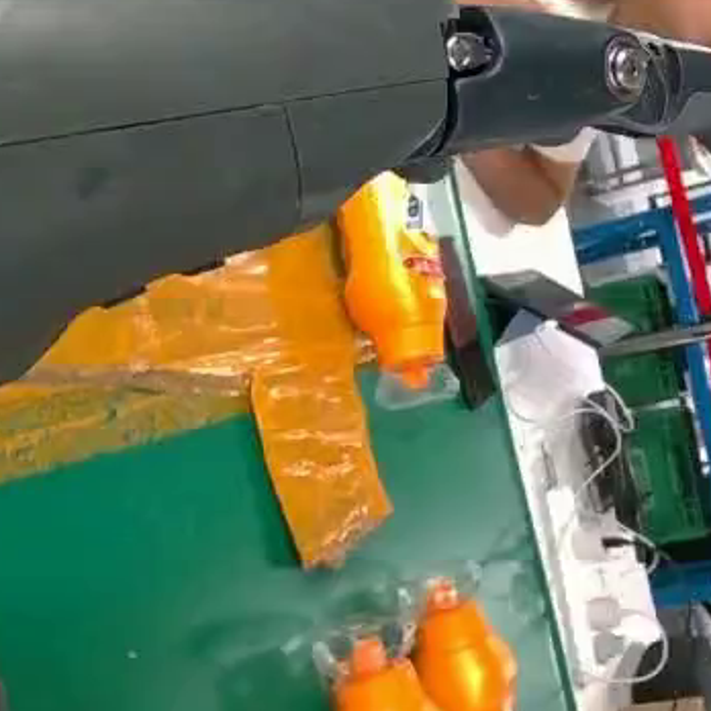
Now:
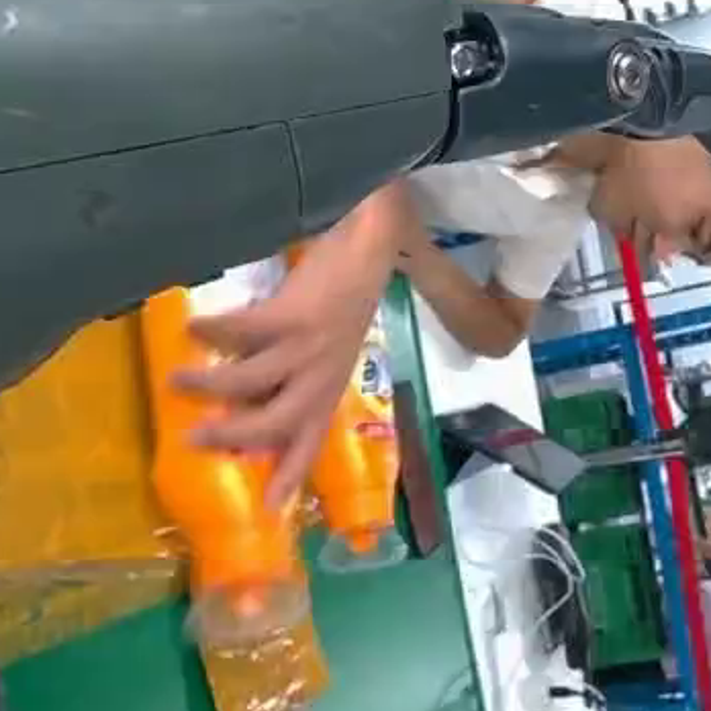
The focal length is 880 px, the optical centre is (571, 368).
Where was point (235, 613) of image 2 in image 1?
[299, 430]
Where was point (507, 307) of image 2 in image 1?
[544, 170]
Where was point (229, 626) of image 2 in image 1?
[294, 442]
